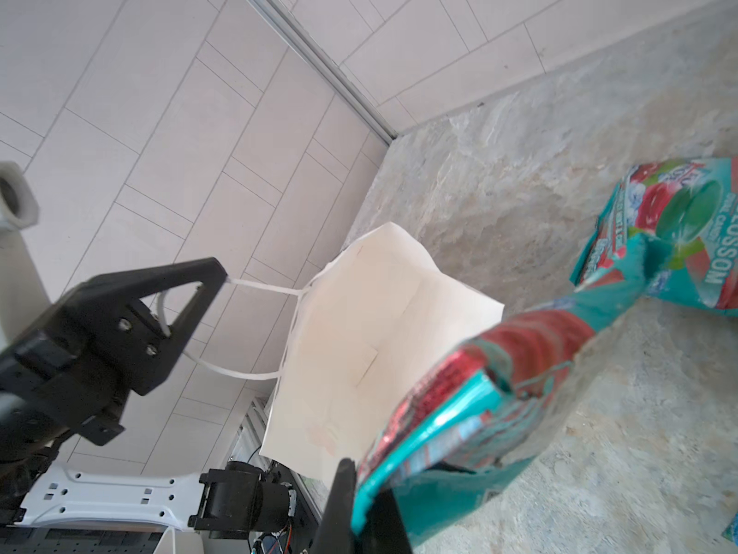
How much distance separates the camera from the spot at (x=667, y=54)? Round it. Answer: 38 cm
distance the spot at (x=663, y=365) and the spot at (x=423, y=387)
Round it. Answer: 29 cm
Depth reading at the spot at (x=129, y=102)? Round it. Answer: 58 cm
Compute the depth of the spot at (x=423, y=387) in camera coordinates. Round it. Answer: 8 cm
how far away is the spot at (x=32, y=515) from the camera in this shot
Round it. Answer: 32 cm
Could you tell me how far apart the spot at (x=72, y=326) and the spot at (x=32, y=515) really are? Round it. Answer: 35 cm
